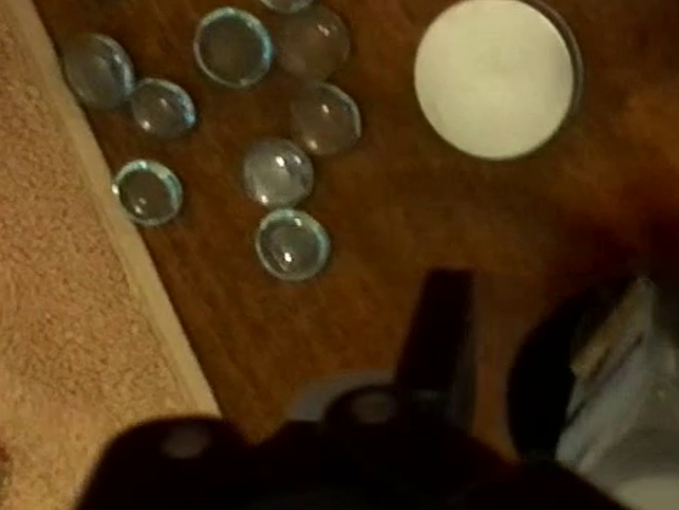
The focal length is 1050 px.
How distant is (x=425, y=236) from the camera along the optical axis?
29.9 cm

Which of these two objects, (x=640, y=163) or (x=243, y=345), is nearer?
(x=640, y=163)

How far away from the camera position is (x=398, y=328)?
1.020 feet

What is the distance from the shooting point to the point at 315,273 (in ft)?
1.024

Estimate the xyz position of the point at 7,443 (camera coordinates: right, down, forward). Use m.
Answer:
(-0.100, 0.058, 0.360)

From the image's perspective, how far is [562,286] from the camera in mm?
291

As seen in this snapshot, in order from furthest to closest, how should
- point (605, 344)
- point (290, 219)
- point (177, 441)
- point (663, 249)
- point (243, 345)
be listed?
point (243, 345) > point (290, 219) > point (663, 249) > point (605, 344) > point (177, 441)

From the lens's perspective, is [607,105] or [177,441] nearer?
[177,441]

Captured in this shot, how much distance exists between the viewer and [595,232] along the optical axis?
11.14 inches

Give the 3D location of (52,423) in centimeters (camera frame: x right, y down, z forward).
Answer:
(-8.5, 5.1, 35.0)

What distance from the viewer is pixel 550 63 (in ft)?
0.880

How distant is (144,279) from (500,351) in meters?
0.107

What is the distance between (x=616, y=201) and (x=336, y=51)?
0.086 meters

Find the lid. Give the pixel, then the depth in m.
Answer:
(497,78), 0.274 m

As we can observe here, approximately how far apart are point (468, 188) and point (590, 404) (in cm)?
7.8

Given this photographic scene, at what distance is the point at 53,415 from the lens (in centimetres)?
34.8

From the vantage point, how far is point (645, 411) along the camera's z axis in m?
0.204

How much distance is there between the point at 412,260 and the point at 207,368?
0.246ft
